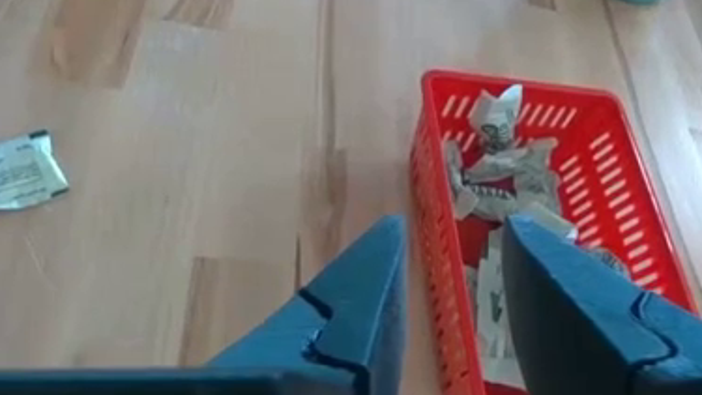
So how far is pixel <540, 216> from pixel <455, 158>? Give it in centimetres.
5.1 cm
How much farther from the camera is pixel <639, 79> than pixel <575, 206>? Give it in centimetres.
8.3 cm
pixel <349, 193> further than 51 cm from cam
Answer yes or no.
no
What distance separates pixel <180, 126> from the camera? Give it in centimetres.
29.7 cm
